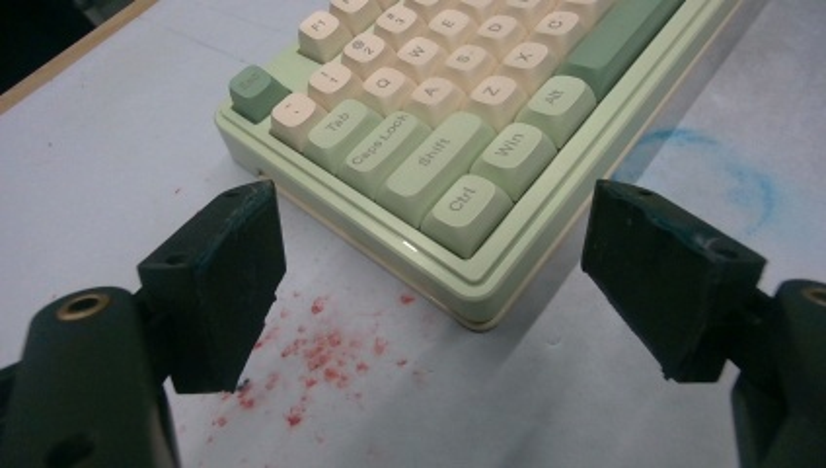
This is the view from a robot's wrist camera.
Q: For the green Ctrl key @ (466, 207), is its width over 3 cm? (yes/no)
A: No.
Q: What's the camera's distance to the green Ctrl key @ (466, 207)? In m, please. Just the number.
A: 0.118
